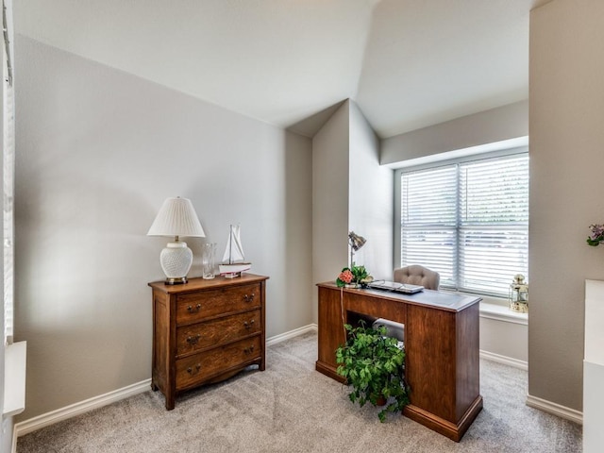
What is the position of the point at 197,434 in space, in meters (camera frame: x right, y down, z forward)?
(-0.66, 1.31, 1.85)

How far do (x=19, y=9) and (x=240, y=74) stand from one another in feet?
4.65

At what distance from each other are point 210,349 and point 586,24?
3.52 m

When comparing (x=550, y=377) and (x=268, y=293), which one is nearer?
(x=550, y=377)

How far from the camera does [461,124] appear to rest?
3.20 meters

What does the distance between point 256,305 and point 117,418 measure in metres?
1.23

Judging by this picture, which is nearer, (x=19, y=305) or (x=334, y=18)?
(x=19, y=305)

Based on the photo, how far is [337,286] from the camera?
8.23ft

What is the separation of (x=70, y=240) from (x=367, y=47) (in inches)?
113

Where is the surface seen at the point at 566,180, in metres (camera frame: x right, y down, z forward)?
(1.81, -0.31, 2.01)

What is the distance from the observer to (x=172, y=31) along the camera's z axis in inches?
82.5

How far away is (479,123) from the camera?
3.07 m

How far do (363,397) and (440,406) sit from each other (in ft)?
1.68

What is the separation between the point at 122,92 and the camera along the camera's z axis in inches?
89.6

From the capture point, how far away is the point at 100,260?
2.18 meters

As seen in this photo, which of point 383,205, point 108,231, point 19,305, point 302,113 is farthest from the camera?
point 383,205

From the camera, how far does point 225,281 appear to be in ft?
8.12

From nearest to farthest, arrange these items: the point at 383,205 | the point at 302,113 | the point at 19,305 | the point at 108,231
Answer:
the point at 19,305, the point at 108,231, the point at 302,113, the point at 383,205

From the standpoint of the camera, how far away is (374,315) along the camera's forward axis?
2.26 m

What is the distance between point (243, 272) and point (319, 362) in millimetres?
1114

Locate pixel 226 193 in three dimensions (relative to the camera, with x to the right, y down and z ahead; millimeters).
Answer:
(-764, -327, 2947)

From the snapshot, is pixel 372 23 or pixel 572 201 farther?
pixel 372 23

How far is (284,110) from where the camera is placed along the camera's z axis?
10.4 ft
